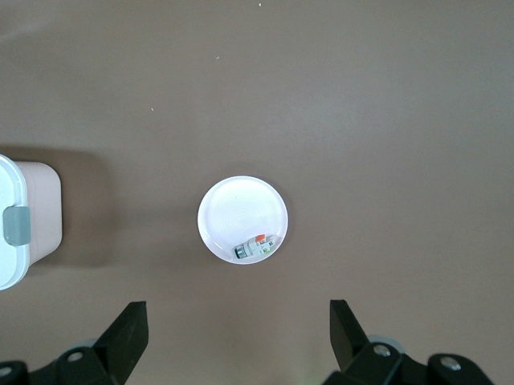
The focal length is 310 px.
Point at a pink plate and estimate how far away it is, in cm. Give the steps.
Position in the image: (242, 210)
Edge pixels: (197, 220), (287, 220)
Apparent size = 287 - 197 = 90 px
Physical size ≈ 18.5 cm
Distance = focal length · physical size / apparent size = 310 · 18.5 / 90 = 63.7 cm
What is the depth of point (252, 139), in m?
0.630
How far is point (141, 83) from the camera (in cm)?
62.1
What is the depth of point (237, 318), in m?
0.681
